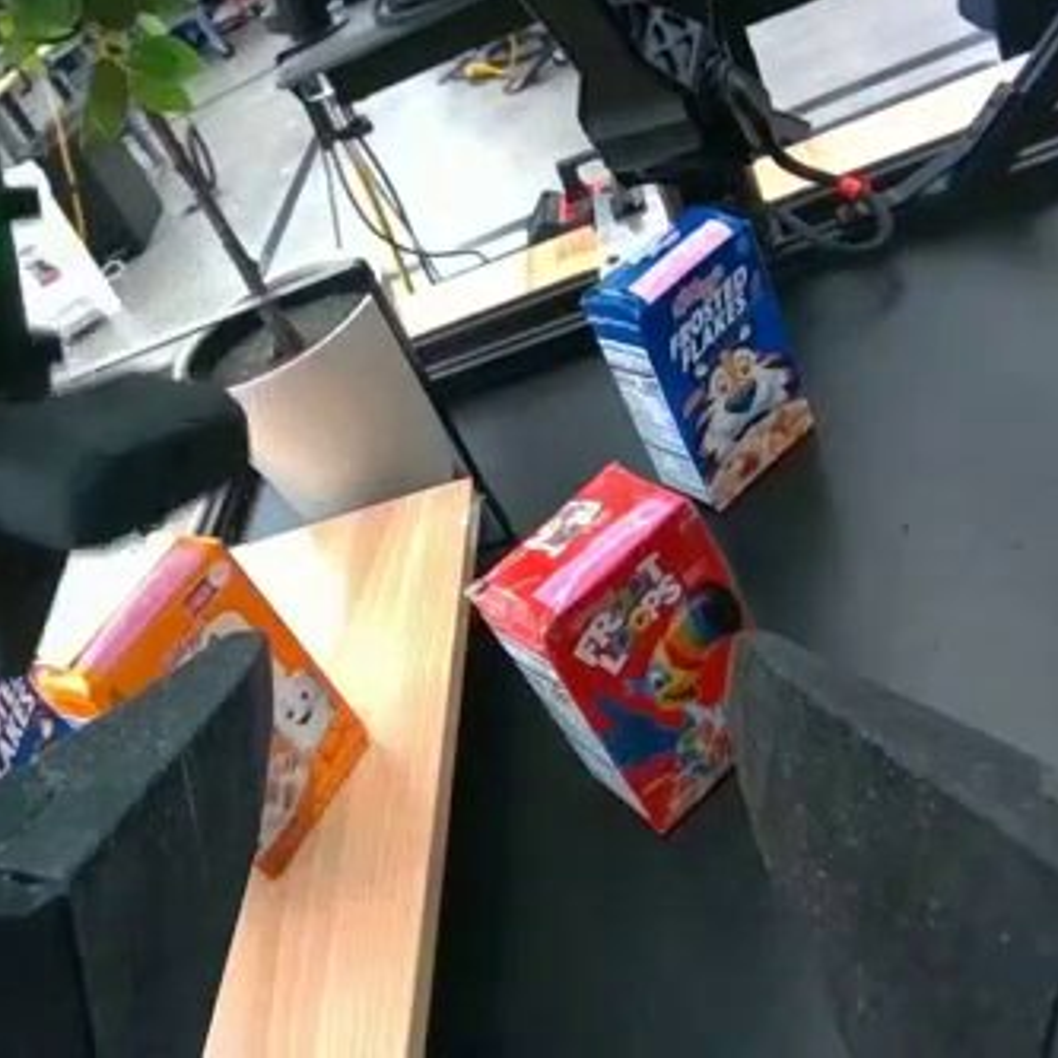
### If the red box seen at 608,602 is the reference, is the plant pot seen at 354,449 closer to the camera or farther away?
farther

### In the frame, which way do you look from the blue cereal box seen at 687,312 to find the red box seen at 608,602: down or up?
down

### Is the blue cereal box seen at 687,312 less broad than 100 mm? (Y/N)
Y.

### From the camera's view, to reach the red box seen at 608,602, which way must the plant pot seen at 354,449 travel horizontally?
right

